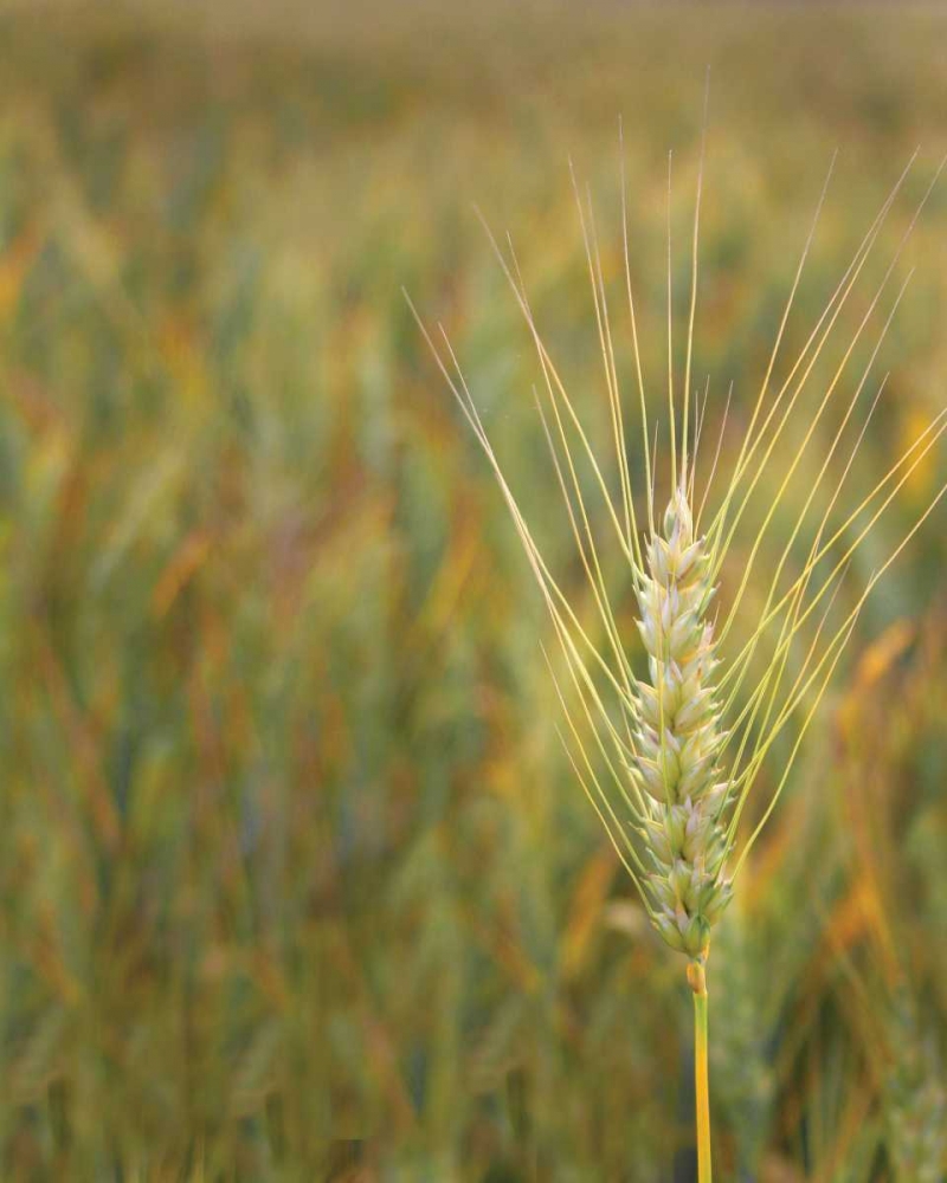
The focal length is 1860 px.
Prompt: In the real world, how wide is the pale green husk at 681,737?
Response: 0.016 m

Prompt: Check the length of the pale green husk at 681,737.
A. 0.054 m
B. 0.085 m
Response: B

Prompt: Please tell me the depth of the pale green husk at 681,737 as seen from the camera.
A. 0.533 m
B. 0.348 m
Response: B

